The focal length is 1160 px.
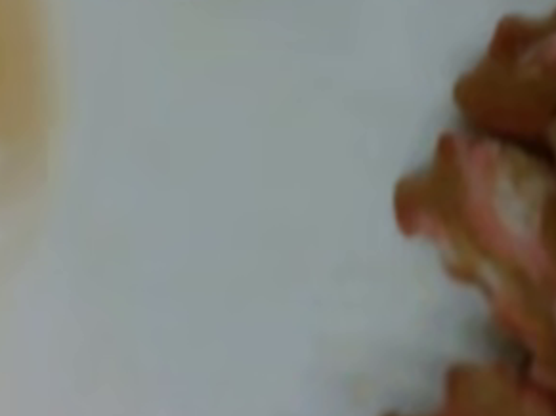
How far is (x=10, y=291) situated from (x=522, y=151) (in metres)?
0.087

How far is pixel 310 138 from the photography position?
0.188 m

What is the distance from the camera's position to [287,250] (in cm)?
18.9

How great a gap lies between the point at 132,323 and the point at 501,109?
6.9 centimetres

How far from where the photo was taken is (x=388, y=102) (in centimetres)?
18.6

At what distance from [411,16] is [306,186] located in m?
0.032

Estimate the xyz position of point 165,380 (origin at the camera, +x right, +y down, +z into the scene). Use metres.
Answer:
(-0.019, 0.029, 0.192)

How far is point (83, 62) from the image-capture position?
0.191 metres

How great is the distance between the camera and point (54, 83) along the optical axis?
0.630 feet

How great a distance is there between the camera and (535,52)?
0.574 feet

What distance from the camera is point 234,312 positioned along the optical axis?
0.190 meters

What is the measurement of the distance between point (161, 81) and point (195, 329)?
0.041m

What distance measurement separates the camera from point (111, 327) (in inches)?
7.58

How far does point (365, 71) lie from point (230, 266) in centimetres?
3.8

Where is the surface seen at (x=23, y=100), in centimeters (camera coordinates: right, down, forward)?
(-4.2, -1.8, 19.3)

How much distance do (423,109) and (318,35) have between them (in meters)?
0.021

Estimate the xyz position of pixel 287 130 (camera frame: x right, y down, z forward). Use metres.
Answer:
(0.002, -0.012, 0.188)

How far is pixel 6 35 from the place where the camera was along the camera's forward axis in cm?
19.3
